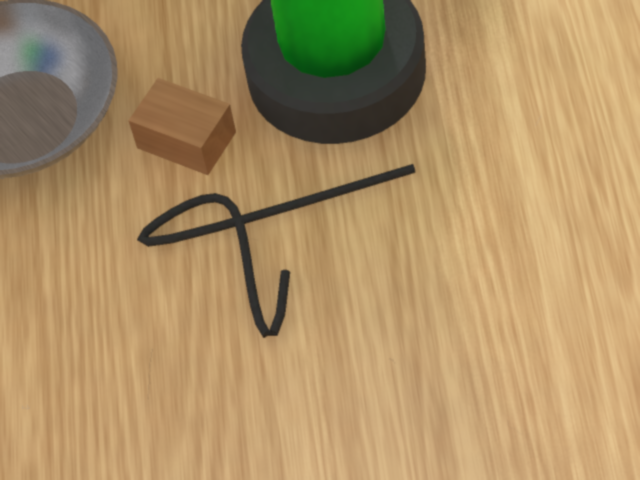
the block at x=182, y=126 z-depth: 89.8 centimeters
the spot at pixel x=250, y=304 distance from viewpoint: 85.9 centimeters
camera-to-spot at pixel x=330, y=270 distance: 87.1 centimeters
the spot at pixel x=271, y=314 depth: 86.0 centimeters
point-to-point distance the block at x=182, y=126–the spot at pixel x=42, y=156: 8.3 centimeters
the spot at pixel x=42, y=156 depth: 92.2 centimeters
